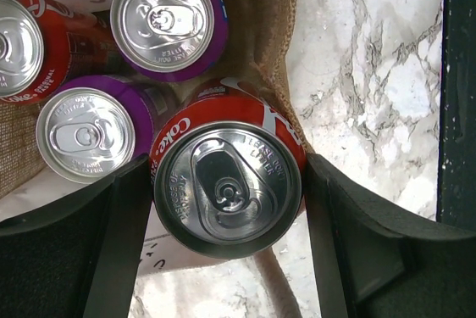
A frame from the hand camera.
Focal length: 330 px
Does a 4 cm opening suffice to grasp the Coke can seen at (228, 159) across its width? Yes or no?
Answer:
No.
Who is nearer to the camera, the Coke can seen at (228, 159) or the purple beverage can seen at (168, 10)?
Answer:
Coke can
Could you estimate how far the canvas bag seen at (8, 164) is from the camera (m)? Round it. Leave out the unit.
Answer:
0.21
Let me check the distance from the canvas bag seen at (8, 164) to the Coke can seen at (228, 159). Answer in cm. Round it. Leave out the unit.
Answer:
17
